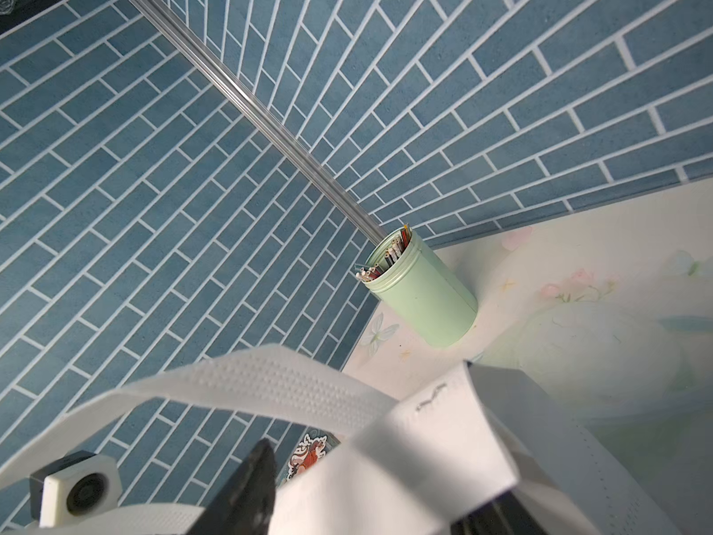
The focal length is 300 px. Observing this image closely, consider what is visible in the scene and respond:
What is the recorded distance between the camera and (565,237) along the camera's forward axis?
43.6 centimetres

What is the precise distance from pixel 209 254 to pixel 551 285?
2.055 ft

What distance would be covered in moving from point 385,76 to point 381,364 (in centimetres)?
46.8

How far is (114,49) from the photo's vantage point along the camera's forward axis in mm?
609

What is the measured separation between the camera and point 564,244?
0.432m

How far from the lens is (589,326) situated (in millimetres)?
332

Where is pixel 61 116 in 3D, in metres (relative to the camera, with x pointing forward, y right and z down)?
(0.552, -0.543, -0.258)

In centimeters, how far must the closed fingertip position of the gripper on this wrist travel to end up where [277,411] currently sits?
2.7

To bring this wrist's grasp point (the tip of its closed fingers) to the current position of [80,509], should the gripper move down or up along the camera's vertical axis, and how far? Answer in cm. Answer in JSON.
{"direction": "down", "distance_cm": 9.0}

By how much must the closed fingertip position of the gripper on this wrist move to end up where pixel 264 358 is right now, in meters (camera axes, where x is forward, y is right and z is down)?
(0.001, -0.028, -0.027)

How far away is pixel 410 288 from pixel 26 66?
0.766 metres

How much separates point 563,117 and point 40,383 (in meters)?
0.881

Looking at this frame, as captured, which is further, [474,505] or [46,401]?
[46,401]

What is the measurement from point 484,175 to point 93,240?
0.715 meters

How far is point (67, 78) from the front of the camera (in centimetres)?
56.5

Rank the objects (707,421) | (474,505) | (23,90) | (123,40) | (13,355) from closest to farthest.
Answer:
(474,505) → (707,421) → (13,355) → (23,90) → (123,40)

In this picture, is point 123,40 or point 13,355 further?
point 123,40

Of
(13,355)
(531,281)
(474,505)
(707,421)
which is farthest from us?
(13,355)

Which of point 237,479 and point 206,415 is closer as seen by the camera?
point 237,479

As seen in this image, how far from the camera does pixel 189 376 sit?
0.087 metres

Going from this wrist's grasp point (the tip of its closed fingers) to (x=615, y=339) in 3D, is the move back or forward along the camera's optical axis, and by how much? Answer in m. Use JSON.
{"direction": "forward", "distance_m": 0.211}

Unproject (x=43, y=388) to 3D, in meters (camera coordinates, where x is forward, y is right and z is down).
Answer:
(0.492, -0.528, 0.189)

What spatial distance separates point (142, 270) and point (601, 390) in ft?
2.369

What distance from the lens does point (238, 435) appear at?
0.623 metres

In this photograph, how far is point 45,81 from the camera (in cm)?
54.8

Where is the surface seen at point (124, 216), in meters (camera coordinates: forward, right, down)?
(0.578, -0.450, -0.092)

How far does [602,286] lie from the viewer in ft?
1.151
